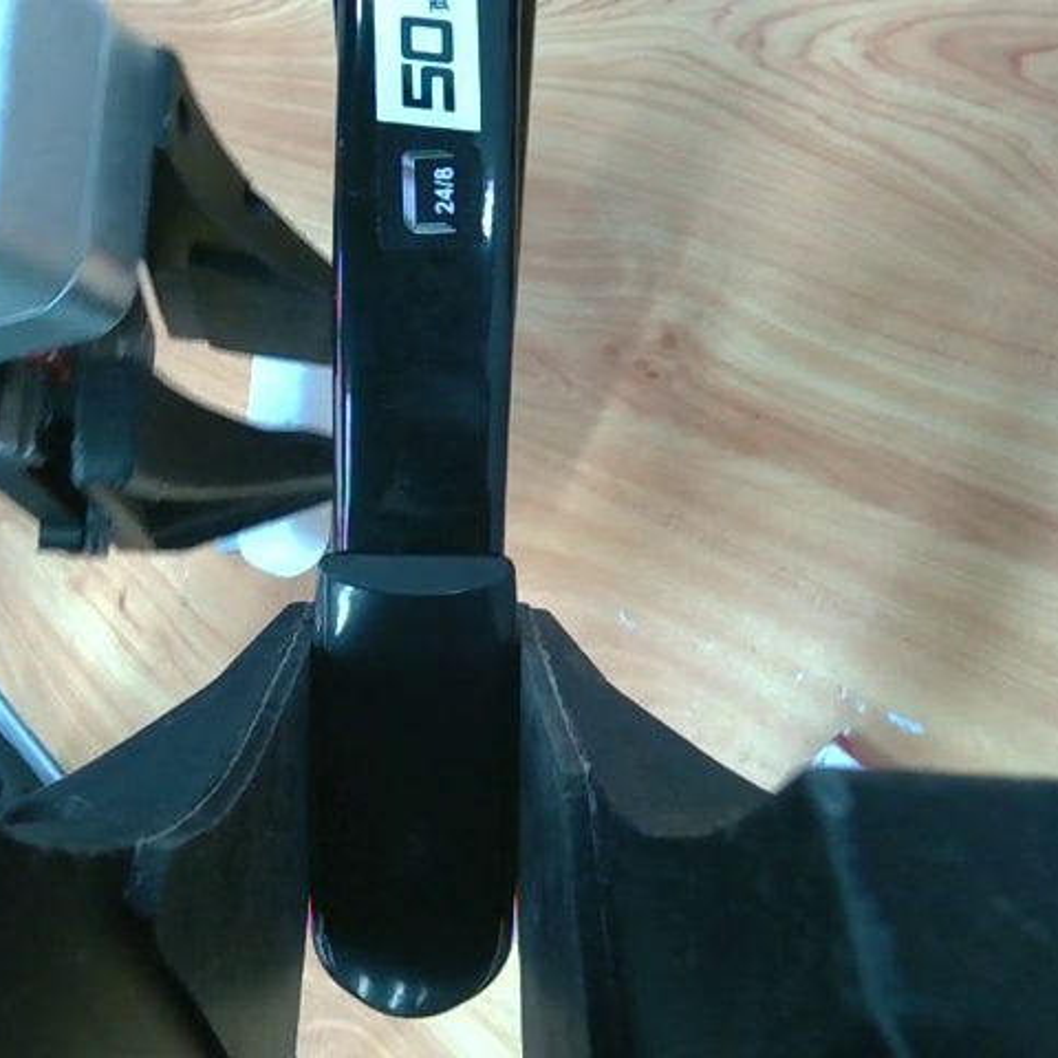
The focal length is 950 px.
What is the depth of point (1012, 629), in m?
0.222
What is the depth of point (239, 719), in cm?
9.9
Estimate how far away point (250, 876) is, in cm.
9.1
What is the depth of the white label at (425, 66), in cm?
11.9
